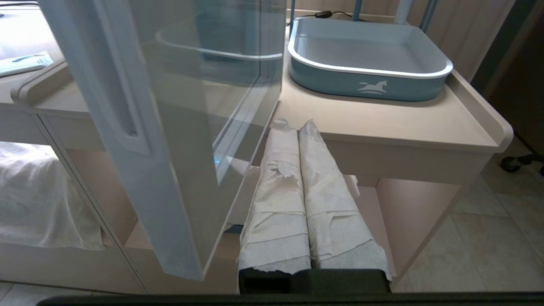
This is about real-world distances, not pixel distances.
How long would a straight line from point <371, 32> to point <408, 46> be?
Close to 0.112 meters.
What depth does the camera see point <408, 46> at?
Roughly 0.775 meters from the viewpoint.
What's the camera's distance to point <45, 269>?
About 0.981 meters.
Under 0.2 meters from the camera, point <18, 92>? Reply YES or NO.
NO
